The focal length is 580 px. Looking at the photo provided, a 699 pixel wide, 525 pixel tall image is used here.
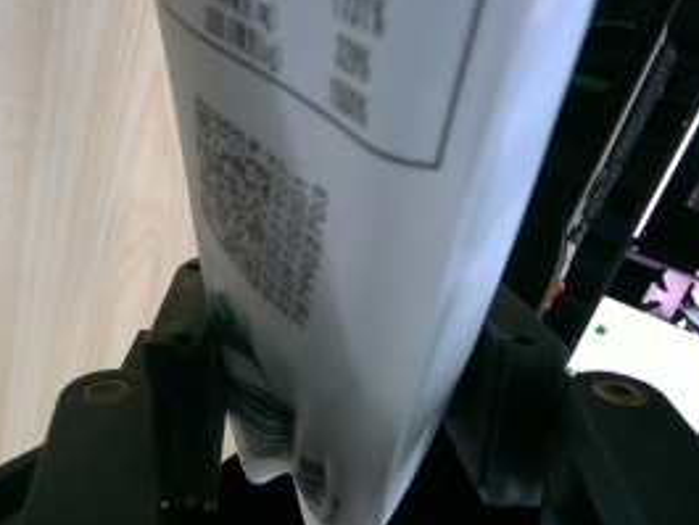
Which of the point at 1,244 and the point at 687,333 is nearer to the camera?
the point at 1,244

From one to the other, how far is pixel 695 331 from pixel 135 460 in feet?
5.054

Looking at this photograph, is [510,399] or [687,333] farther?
[687,333]

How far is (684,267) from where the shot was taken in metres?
1.350

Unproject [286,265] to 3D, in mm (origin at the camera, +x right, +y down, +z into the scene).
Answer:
(-8, 0, 68)

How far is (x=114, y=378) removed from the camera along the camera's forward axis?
0.071m

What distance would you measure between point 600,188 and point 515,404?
4.284ft

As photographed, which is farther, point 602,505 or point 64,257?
point 64,257

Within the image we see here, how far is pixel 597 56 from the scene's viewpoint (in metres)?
1.251

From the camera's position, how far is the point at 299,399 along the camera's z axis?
0.080 metres

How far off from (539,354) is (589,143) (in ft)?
3.912

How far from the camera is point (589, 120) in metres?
1.314

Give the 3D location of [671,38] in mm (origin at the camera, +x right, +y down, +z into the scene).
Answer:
(654, -461, 1263)

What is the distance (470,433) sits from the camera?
8.7 centimetres

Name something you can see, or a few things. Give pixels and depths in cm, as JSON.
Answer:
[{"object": "white printed snack bag", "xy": [338, 143], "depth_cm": 5.5}]

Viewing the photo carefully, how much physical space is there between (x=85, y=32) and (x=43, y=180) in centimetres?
5.5

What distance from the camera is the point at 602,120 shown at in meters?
1.137

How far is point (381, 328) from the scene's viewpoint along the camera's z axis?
64 millimetres
